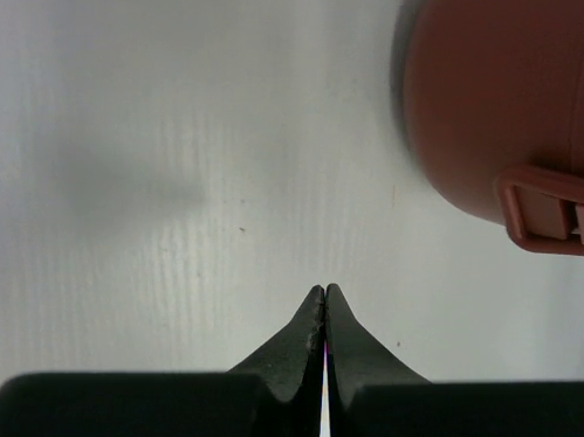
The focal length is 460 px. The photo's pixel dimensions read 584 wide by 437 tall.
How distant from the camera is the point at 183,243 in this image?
0.619 feet

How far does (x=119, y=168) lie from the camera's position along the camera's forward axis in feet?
0.554

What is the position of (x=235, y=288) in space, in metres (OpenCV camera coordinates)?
(-0.025, 0.031, 0.206)

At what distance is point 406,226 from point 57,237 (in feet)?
0.548

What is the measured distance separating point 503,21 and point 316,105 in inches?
3.12

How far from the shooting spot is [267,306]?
21.8cm

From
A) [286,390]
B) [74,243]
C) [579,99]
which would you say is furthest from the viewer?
[74,243]

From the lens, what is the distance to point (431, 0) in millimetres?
198

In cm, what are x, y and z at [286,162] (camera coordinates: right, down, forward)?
(-0.2, -2.4, 20.1)

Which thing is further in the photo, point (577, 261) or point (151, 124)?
point (577, 261)

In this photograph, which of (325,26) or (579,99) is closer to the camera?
(579,99)

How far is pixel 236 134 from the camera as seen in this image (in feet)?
0.613

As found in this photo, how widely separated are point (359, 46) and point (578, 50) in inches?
3.63

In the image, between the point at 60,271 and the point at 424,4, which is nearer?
the point at 60,271

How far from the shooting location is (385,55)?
211 mm

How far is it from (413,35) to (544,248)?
0.110 meters

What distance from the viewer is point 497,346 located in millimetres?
334

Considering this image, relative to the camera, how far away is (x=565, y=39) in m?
0.138

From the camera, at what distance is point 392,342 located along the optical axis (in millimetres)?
272

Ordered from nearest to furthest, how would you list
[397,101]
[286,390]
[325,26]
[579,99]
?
1. [286,390]
2. [579,99]
3. [325,26]
4. [397,101]

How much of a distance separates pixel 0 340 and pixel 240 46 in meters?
0.136

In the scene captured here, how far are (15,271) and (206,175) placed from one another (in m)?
0.074

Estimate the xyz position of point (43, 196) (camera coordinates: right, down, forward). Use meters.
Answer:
(-0.083, -0.007, 0.159)
